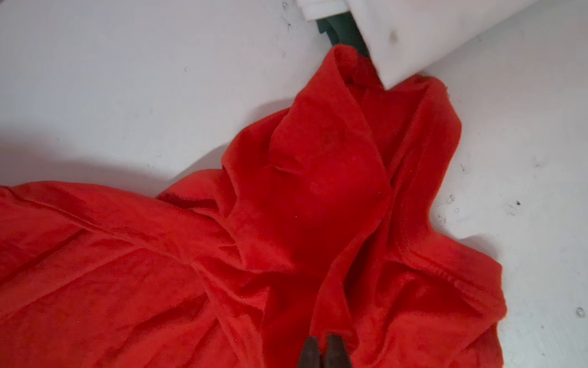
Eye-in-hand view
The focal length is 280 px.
### Let me know how far beyond the surface at x=232, y=255 the surface at x=39, y=310 sits along the viewing direction. Measure in millimetres. Roughly is fine. Format: JSON
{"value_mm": 77}

### Report the point-to-point distance between the surface at x=351, y=154 and the surface at x=232, y=255. Measure in millimetres. Roughly is fine. Format: JSON
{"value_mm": 116}

### What's the spatial distance between the surface at x=519, y=35 and the surface at x=60, y=162? Measure in millimetres. Roughly is fine. Format: JSON
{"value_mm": 417}

### Looking at this photo, is the surface at x=519, y=35 or the surface at x=60, y=162 farther from where the picture was taken? Format: JSON
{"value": "surface at x=60, y=162"}

